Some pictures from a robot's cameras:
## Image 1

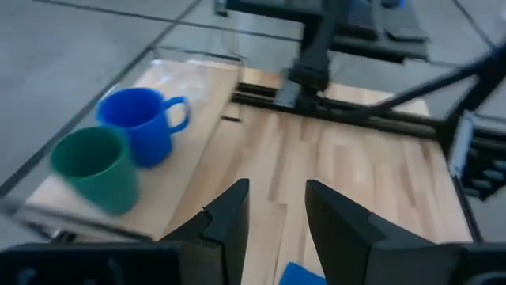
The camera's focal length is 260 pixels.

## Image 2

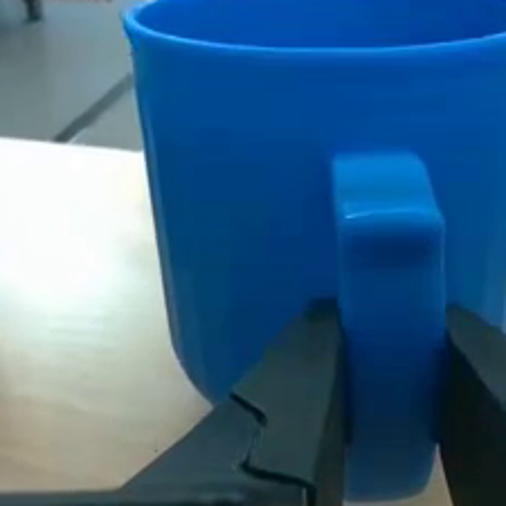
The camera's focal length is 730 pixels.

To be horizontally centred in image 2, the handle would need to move left.
